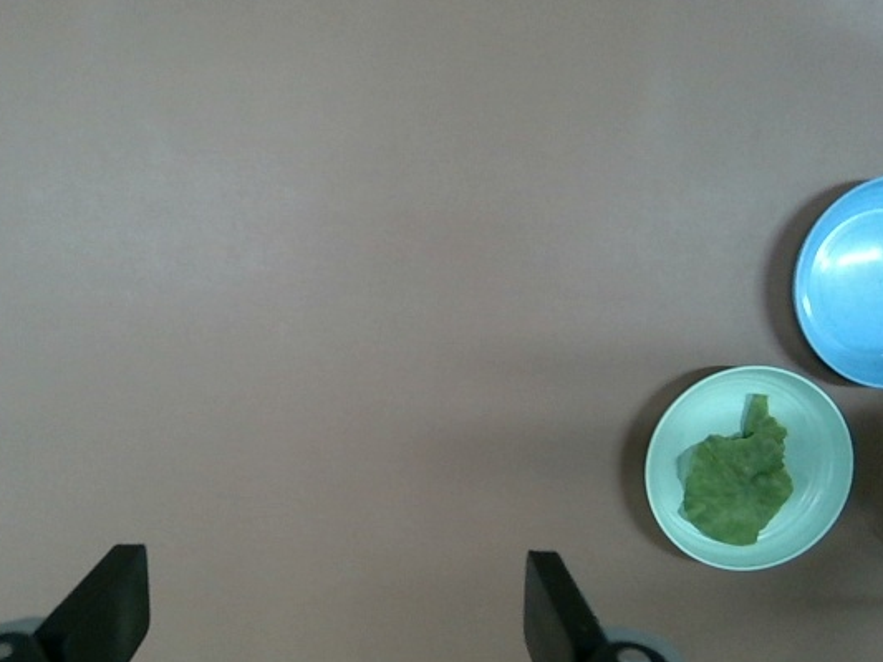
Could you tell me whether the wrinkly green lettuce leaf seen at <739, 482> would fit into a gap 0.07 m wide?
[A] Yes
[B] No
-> B
